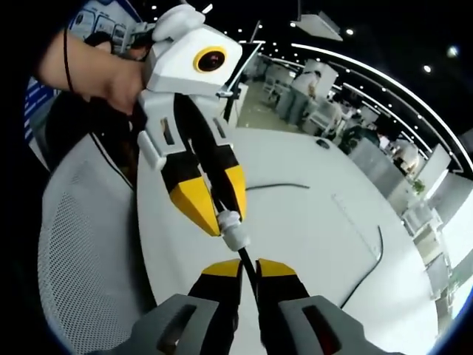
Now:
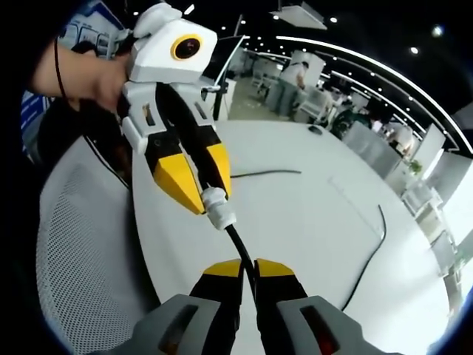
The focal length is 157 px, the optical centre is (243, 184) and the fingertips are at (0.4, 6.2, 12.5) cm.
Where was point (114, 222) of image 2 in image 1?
[116, 221]
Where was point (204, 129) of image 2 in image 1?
[222, 149]
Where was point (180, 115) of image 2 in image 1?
[199, 132]
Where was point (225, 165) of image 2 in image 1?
[241, 187]
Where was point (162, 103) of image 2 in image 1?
[180, 117]
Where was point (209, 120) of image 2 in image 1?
[227, 139]
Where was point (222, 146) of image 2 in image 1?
[239, 168]
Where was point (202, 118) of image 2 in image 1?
[221, 137]
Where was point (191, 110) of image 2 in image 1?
[210, 127]
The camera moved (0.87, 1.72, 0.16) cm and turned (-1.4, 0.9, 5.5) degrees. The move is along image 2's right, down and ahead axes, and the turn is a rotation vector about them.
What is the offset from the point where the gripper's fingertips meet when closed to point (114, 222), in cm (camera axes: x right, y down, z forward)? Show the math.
Same point in image 1: (116, 221)
Lens distortion: too large to triangulate
Estimated depth ~ 21.2 cm
Right of the camera ~ -23.9 cm
Down from the camera ~ 7.1 cm
From the fingertips = (right, down, depth) - fingertips = (-23.9, 7.1, 21.2) - (0.4, 6.2, 12.5) = (-24.3, 0.9, 8.7) cm
Is that point where the fingertips would close? no
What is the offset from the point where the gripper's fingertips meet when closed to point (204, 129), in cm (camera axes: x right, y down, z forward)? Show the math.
Same point in image 1: (222, 149)
Lens distortion: too large to triangulate
Estimated depth ~ 13.2 cm
Right of the camera ~ -3.5 cm
Down from the camera ~ -4.9 cm
From the fingertips = (right, down, depth) - fingertips = (-3.5, -4.9, 13.2) - (0.4, 6.2, 12.5) = (-3.9, -11.1, 0.7) cm
Is that point where the fingertips would close? no
